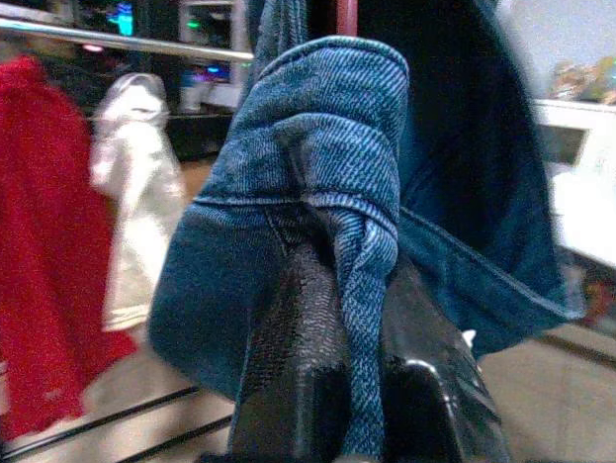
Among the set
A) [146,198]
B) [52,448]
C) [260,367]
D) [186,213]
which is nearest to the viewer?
[260,367]

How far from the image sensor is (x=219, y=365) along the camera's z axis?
0.399ft

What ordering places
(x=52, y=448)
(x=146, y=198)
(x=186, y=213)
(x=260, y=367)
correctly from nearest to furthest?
(x=260, y=367) → (x=186, y=213) → (x=146, y=198) → (x=52, y=448)

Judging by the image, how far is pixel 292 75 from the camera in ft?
0.28

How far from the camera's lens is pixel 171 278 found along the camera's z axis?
0.12 metres

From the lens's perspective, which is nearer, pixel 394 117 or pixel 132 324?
pixel 394 117

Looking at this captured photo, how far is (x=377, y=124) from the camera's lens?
0.252 feet

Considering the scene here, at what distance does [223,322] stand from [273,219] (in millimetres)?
39

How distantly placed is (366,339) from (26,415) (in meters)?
0.85

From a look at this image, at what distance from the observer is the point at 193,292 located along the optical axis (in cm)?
11.6

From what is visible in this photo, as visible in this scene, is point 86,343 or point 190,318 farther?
point 86,343

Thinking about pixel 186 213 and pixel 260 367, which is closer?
pixel 260 367

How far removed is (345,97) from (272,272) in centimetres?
4.4

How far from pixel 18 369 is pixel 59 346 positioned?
65 mm

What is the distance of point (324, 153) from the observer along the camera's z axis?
75mm

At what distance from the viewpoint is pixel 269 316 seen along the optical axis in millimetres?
64

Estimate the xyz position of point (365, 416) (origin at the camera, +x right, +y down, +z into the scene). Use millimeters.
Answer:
(9, 28, 60)

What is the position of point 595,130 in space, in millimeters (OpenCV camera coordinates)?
(907, -320, 1256)

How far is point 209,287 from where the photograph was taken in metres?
0.11

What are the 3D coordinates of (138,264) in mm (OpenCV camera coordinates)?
(-286, 56, 689)

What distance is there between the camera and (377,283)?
6.5 centimetres
